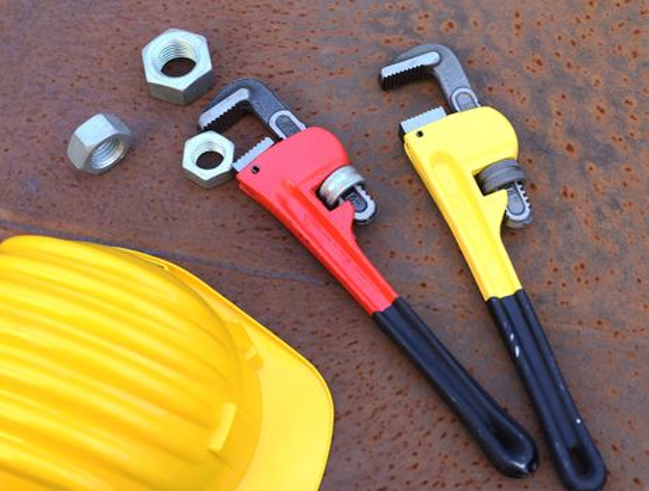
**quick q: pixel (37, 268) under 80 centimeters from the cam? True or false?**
True.

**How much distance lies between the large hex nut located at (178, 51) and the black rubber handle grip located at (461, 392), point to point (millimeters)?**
323 millimeters.

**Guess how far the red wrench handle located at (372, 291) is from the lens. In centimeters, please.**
75.2 centimeters.

